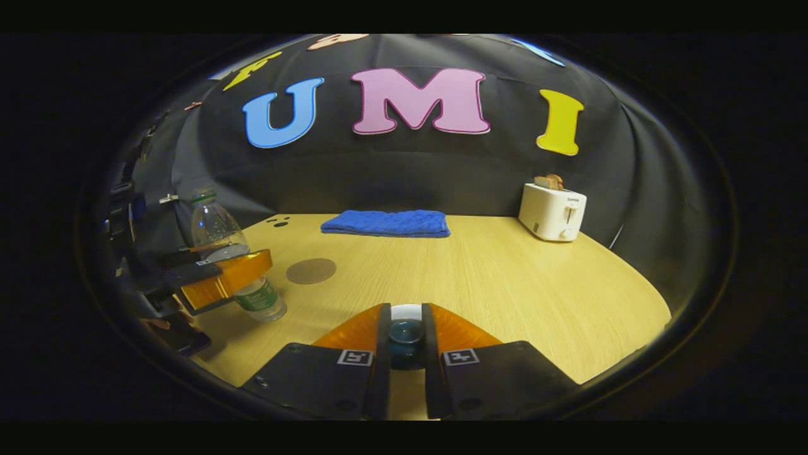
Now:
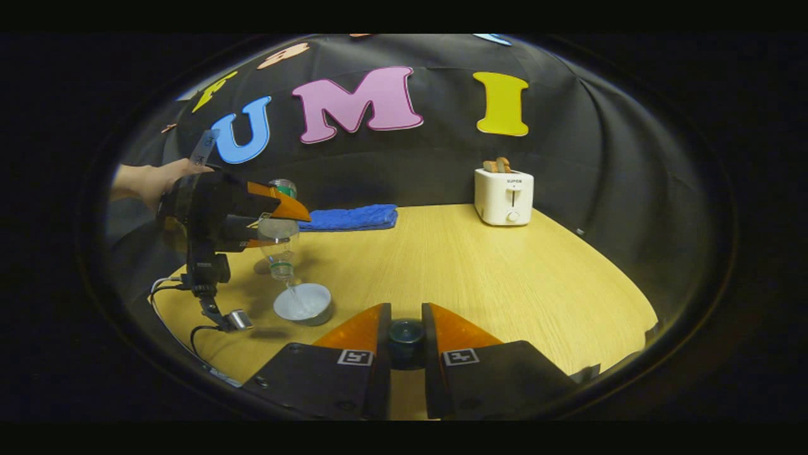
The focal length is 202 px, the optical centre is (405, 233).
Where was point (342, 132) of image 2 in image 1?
[403, 127]
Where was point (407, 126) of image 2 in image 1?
[473, 131]
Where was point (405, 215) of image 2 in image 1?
[456, 224]
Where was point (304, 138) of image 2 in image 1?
[358, 127]
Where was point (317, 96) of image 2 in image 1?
[381, 84]
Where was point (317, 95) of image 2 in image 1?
[380, 84]
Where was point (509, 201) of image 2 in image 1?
[565, 218]
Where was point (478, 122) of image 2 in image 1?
[538, 138]
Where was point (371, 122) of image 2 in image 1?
[437, 122]
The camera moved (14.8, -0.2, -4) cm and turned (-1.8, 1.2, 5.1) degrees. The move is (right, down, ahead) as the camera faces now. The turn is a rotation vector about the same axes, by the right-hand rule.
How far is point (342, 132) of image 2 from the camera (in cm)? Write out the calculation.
Match in image 1: (403, 127)
Lens distortion: too large to triangulate
Depth ≈ 55.7 cm
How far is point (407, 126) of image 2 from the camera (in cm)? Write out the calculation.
Match in image 1: (473, 131)
Lens distortion: too large to triangulate
Depth ≈ 54.6 cm
